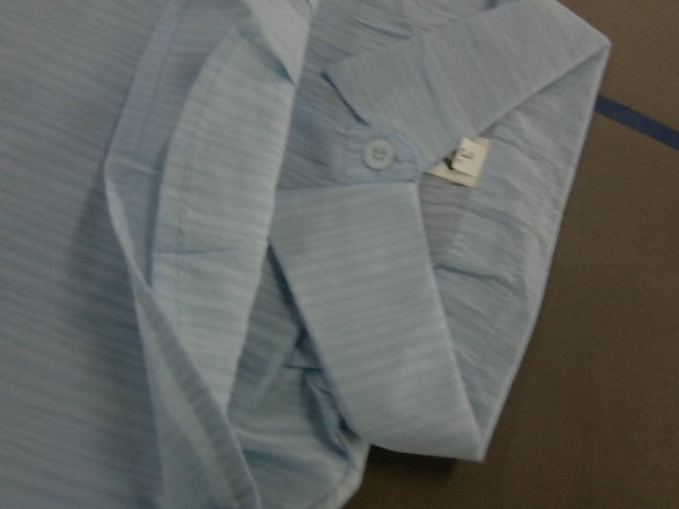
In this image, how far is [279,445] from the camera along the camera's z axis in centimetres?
16.3

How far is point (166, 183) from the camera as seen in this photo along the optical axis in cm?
16.7

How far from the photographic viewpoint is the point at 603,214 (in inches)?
8.33

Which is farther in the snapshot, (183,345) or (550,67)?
(550,67)

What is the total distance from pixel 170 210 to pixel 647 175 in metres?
0.20

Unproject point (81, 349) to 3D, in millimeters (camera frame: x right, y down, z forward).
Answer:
(-85, 31, 160)

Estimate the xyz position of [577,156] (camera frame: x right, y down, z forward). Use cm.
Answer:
(10.4, -4.3, 21.6)

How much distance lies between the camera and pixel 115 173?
17.5cm

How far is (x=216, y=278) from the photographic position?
6.38 inches

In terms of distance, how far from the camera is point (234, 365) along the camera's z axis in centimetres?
15.8

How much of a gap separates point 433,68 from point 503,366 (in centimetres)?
12.9

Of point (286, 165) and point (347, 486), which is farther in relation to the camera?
point (286, 165)

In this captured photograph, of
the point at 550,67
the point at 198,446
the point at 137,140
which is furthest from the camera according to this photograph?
the point at 550,67

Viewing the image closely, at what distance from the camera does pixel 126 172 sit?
17.4cm

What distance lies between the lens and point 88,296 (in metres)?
0.17

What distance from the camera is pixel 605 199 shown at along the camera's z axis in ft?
0.70

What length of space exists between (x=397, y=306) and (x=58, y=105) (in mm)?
145

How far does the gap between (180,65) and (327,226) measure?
0.08 metres

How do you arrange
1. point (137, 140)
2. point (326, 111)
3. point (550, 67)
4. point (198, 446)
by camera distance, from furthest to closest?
point (550, 67), point (326, 111), point (137, 140), point (198, 446)

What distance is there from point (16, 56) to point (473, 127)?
7.13 inches

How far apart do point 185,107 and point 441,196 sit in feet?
0.34

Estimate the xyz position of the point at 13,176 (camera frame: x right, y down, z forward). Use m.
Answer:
(-0.114, -0.027, 0.170)

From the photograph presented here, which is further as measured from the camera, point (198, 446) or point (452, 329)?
point (452, 329)
